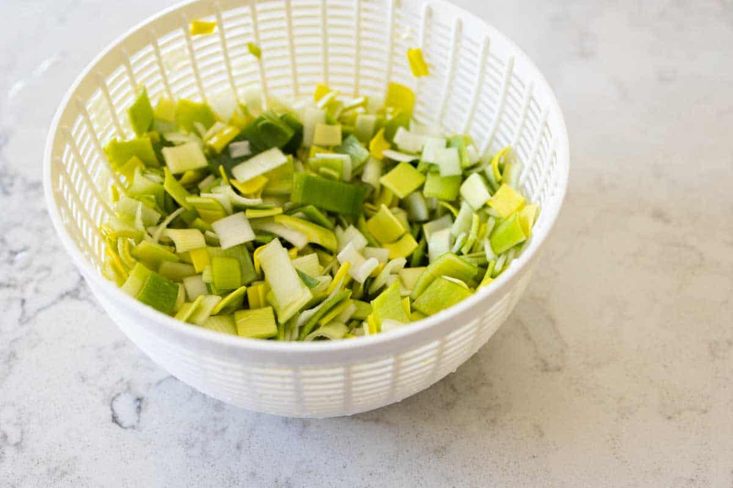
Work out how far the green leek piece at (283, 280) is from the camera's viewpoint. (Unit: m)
0.481 m.
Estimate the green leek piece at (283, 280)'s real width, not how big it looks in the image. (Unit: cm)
1.3 cm.
